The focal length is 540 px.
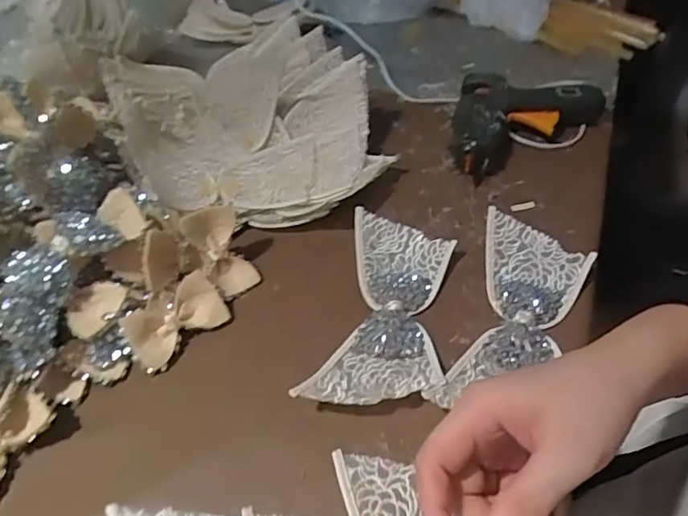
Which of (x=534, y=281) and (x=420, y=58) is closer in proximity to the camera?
(x=534, y=281)

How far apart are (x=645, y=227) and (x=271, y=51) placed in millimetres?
1476

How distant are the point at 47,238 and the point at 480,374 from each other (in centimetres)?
37.4

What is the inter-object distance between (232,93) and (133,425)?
342 millimetres

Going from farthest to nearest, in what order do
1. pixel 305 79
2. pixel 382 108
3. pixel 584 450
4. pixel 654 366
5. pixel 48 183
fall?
pixel 382 108
pixel 305 79
pixel 48 183
pixel 654 366
pixel 584 450

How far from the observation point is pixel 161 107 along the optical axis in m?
0.55

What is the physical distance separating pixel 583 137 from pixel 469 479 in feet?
1.55

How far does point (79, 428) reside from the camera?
16.20 inches

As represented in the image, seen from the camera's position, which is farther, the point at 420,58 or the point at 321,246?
the point at 420,58

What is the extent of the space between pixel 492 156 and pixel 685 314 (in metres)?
0.29

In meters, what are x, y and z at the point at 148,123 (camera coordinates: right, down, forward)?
(-0.194, -0.133, 0.533)

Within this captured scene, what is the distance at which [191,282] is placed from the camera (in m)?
0.47

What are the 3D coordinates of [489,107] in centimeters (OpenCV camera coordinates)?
(15.9, -16.4, 58.7)

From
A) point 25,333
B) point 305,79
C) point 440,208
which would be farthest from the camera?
point 305,79

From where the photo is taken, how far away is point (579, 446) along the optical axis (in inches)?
9.79

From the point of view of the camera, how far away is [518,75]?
0.71m

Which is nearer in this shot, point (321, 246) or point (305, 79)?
point (321, 246)

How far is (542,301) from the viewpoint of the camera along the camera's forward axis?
45.7 centimetres

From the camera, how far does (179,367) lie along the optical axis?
17.95 inches

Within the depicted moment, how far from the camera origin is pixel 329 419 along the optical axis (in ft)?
1.34

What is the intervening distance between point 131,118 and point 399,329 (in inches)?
12.59

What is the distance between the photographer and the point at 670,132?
5.325 feet

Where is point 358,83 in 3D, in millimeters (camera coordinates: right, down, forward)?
(15, -190, 587)
